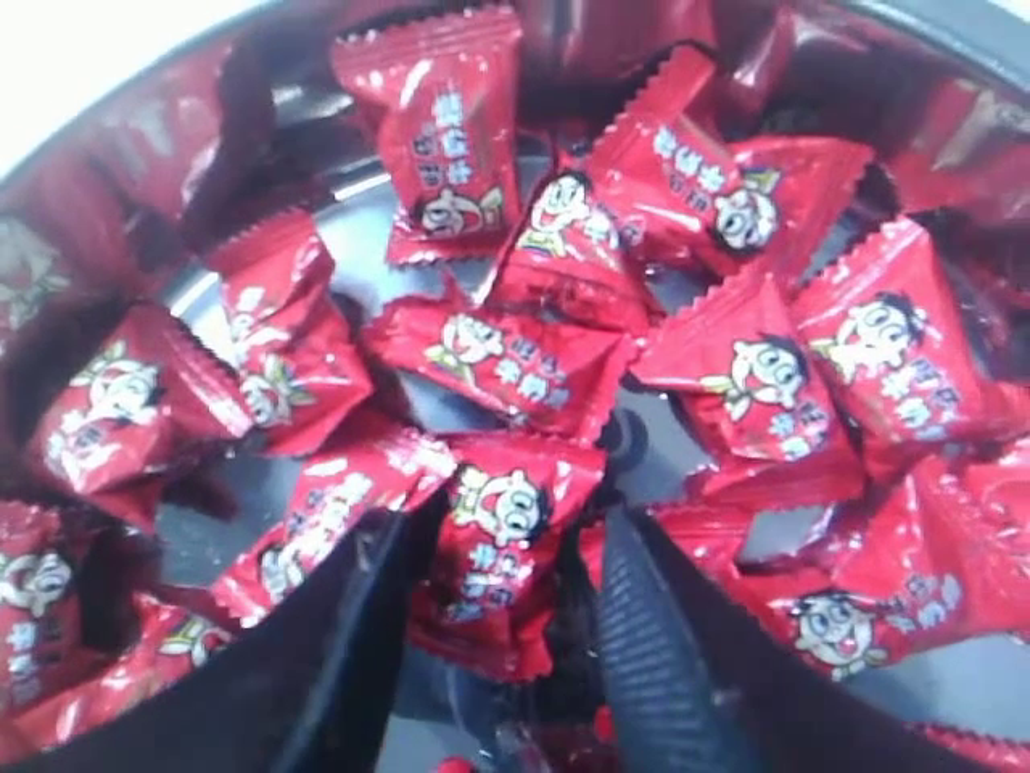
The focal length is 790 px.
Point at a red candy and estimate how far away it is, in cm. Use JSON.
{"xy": [485, 604], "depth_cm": 12.4}
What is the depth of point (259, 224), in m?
0.140
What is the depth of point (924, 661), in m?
0.136
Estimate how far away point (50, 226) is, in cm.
12.8
